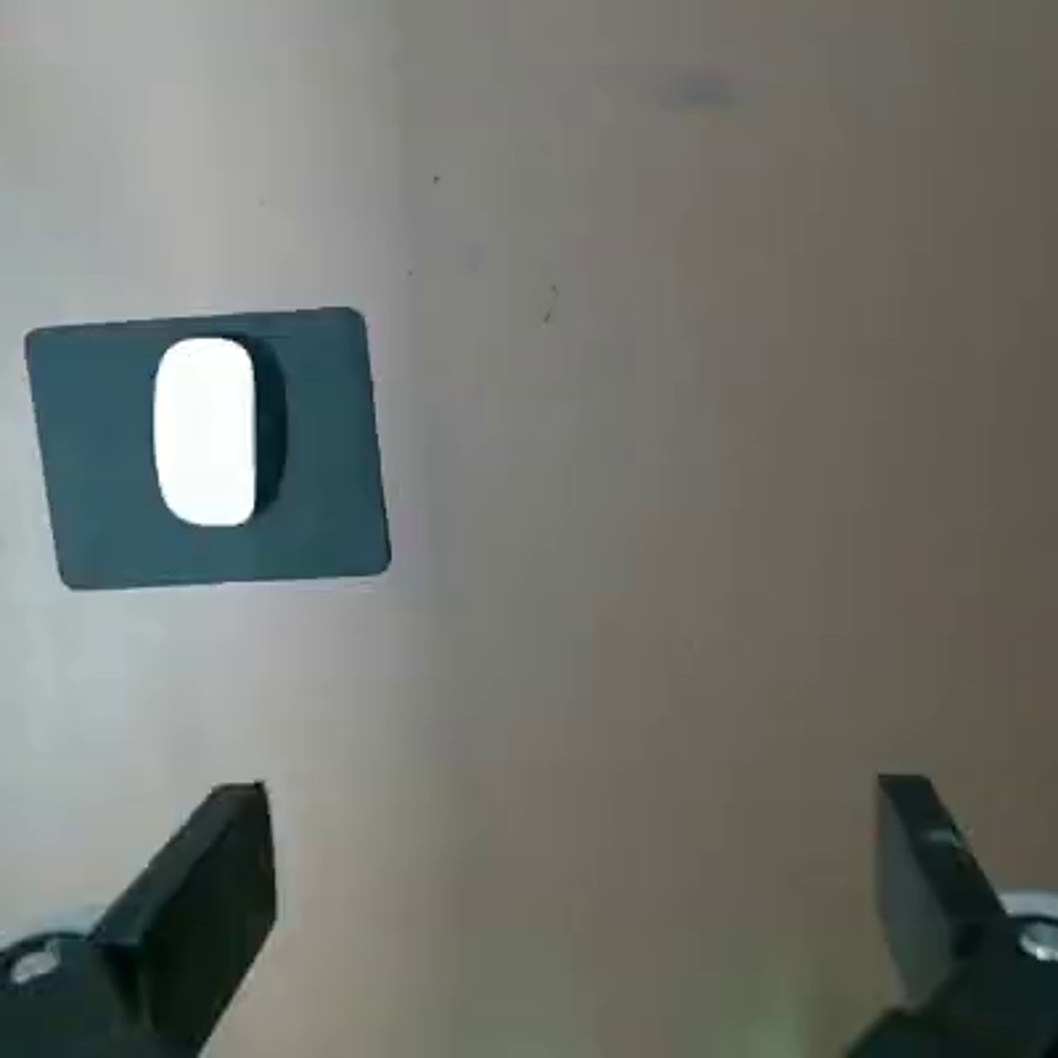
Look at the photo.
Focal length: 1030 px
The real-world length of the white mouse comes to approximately 10.9 cm.
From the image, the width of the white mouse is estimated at 6.1 cm.
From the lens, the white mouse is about 59.3 cm away.
